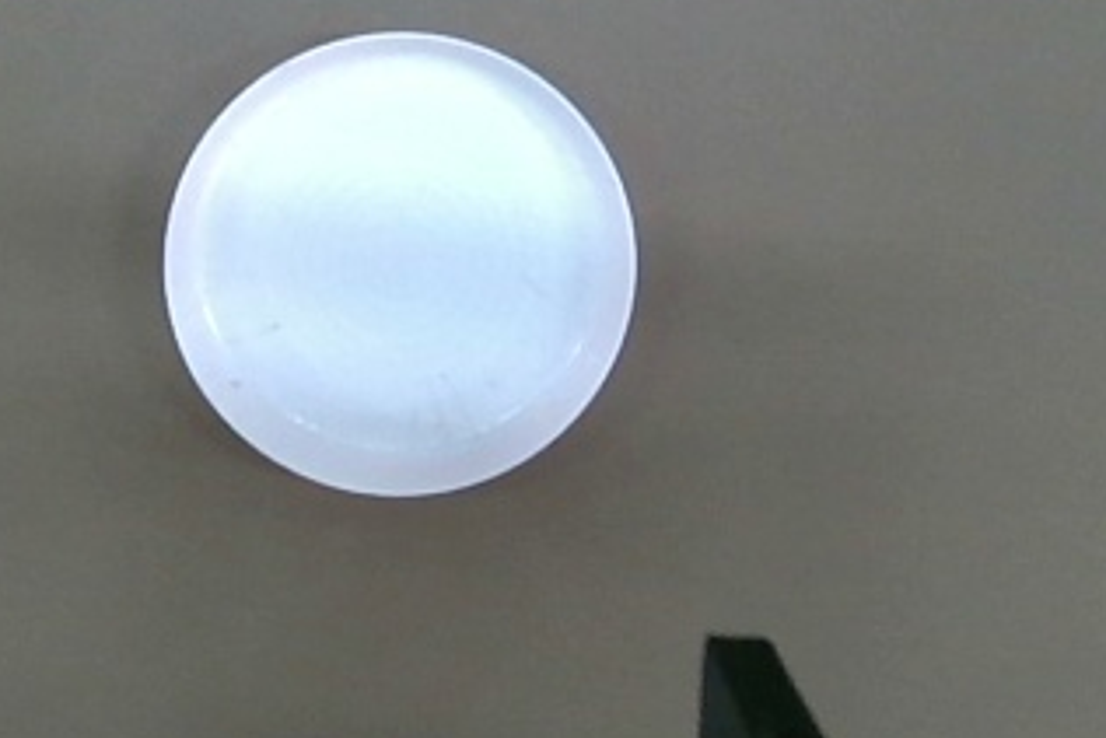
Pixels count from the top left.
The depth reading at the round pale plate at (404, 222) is 54.7cm.
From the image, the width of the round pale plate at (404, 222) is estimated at 18.5cm.
